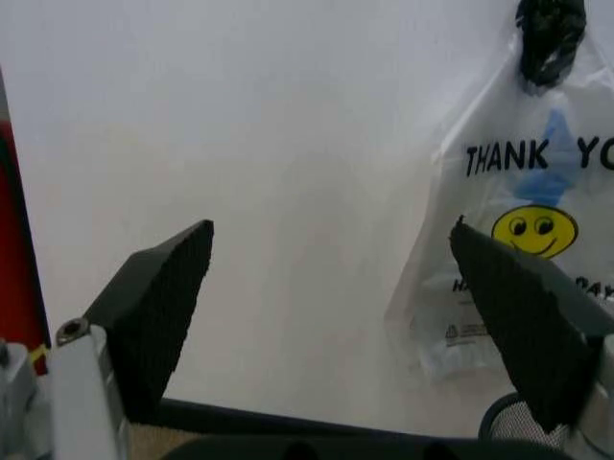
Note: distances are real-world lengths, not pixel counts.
the point at (284, 428) distance from the point at (311, 103): 43.6 centimeters
farther of the point at (466, 380) and the point at (405, 286): The point at (466, 380)
camera range to the point at (311, 103): 45.5 centimeters
the point at (284, 428) vs the point at (246, 64) farther: The point at (284, 428)
the point at (380, 25) camera depth: 42.5 centimeters
range the point at (405, 286) to the point at (466, 380): 19.7 centimeters
